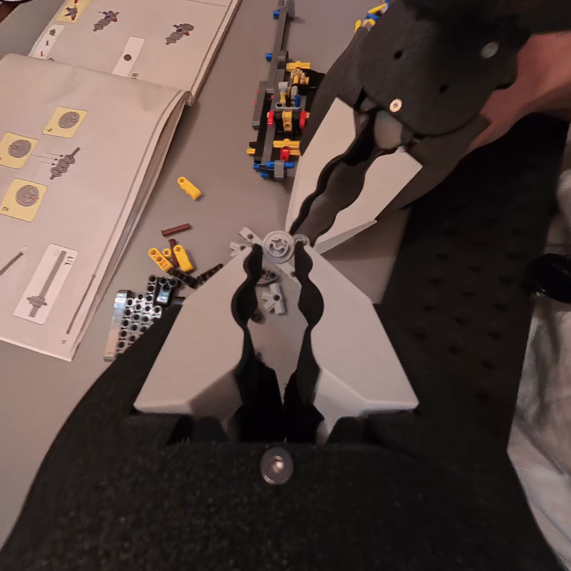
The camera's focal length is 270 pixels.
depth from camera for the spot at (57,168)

Approximately 234 millimeters.

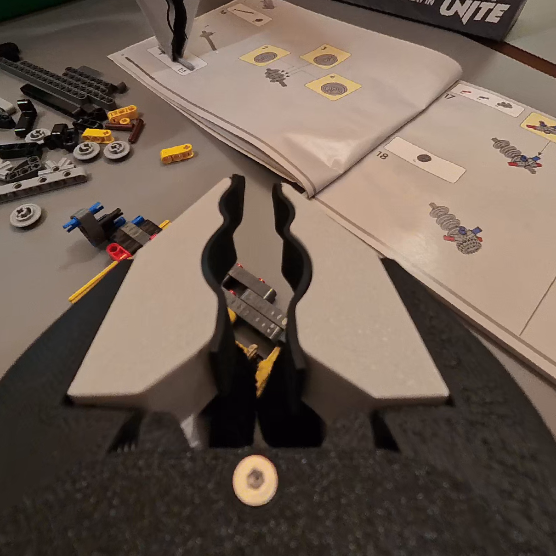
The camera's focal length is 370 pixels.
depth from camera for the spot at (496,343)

Approximately 200 millimeters.

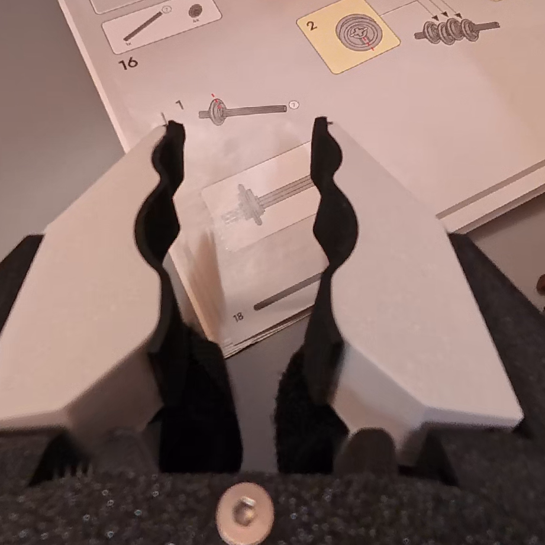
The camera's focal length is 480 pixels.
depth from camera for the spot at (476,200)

Approximately 181 millimeters.

